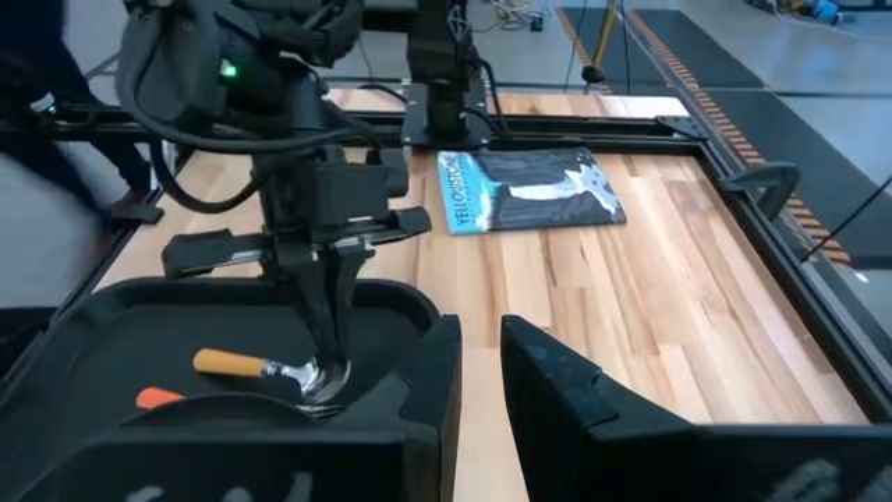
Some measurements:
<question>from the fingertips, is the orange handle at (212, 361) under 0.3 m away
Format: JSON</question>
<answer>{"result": false}</answer>
